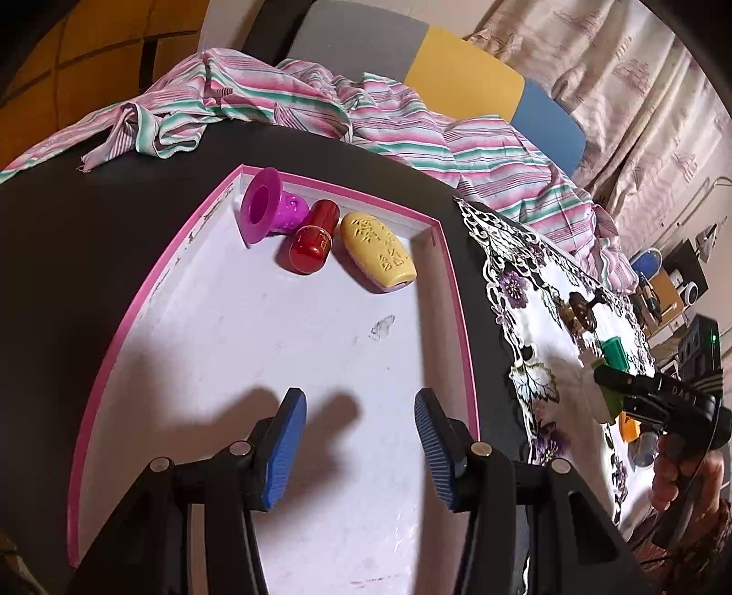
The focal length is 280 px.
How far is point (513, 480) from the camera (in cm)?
5.8
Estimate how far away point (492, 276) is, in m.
0.274
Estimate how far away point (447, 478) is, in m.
0.070
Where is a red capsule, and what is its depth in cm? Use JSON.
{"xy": [314, 240], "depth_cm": 17.5}
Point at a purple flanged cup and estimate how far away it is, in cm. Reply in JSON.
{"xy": [268, 208], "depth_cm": 16.8}
